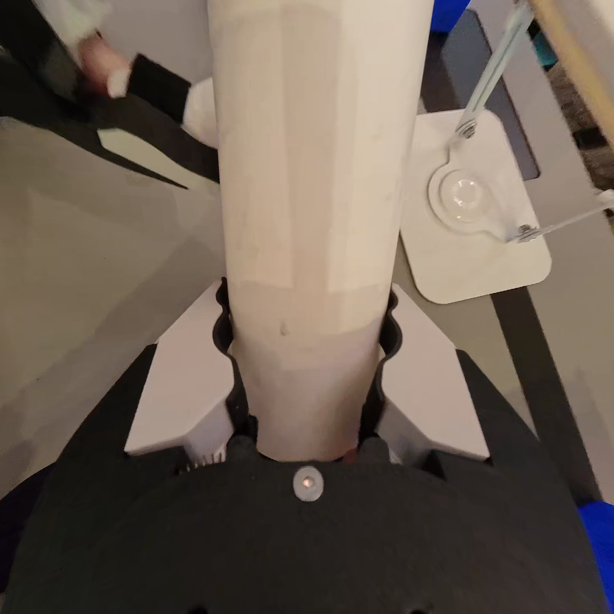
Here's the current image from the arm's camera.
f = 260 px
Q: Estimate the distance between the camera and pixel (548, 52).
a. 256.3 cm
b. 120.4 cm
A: b
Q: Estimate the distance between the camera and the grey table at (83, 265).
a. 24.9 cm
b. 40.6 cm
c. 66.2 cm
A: a
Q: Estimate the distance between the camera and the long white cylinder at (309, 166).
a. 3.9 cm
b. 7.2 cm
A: b
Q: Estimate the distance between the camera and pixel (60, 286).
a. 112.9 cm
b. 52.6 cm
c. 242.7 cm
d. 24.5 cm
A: d
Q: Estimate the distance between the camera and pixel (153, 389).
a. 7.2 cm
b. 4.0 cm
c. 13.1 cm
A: a
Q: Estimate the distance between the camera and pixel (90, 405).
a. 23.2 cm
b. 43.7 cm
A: a
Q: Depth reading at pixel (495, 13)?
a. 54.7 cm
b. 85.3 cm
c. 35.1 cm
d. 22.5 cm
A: c
